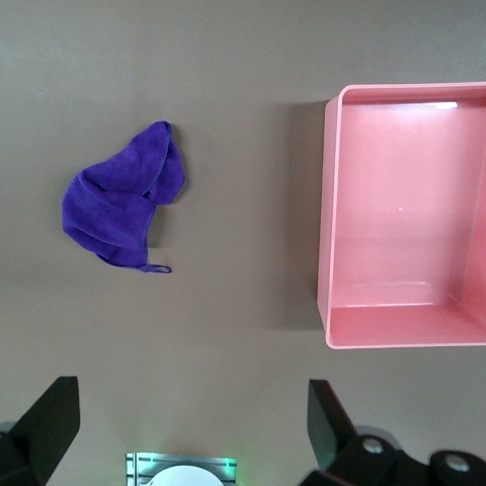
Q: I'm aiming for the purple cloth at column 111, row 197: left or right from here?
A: left
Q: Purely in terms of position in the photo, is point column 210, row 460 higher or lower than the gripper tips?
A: lower
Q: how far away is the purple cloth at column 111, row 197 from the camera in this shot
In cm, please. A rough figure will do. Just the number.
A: 50
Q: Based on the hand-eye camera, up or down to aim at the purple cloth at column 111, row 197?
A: up
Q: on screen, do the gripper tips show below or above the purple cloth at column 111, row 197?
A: below
